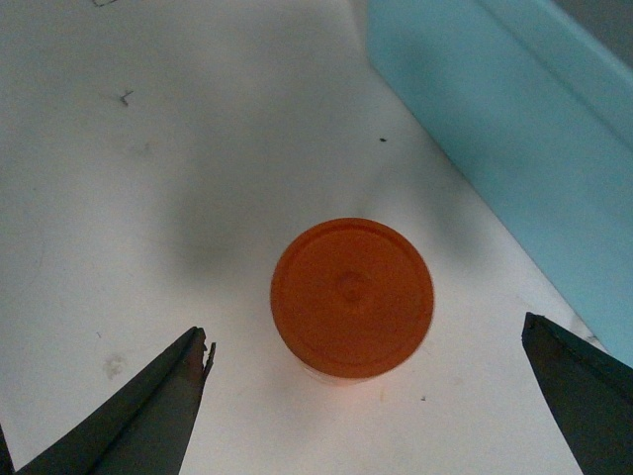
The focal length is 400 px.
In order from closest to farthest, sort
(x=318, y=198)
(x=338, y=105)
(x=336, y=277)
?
(x=336, y=277) < (x=318, y=198) < (x=338, y=105)

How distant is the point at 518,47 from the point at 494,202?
82 mm

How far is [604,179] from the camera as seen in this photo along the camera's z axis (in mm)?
134

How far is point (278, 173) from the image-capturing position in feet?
0.70

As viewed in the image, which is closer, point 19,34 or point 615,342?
point 615,342

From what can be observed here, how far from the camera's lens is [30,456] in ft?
0.54

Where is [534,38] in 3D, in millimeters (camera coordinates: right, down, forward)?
(73, -69, 131)

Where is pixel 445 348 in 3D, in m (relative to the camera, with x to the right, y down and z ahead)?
(0.060, 0.050, 0.182)

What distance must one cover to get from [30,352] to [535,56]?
240mm

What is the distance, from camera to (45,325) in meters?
0.18

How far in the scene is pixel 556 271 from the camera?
0.18 metres

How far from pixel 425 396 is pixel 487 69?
0.14 metres

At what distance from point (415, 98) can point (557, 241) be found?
0.10 m

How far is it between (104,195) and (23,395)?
10.0 cm

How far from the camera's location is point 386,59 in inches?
8.84

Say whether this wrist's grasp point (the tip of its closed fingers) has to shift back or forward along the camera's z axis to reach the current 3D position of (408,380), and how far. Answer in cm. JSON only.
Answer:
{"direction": "forward", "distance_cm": 7.7}

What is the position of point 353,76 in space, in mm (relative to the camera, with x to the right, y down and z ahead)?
(22, -102, 242)

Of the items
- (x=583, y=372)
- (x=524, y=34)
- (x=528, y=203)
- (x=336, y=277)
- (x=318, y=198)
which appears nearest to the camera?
(x=583, y=372)

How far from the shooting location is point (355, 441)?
0.17 meters

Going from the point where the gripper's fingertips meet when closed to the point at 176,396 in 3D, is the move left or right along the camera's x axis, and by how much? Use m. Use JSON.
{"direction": "left", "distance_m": 0.038}

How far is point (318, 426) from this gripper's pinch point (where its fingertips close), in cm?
9.0

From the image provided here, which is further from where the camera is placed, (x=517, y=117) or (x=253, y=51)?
(x=253, y=51)

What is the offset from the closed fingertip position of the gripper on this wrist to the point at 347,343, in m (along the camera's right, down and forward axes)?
(0.000, 0.004, 0.002)

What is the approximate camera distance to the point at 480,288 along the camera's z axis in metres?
0.19

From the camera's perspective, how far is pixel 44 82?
237mm

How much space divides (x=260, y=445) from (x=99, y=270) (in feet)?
0.37

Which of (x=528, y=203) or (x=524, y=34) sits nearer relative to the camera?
(x=524, y=34)
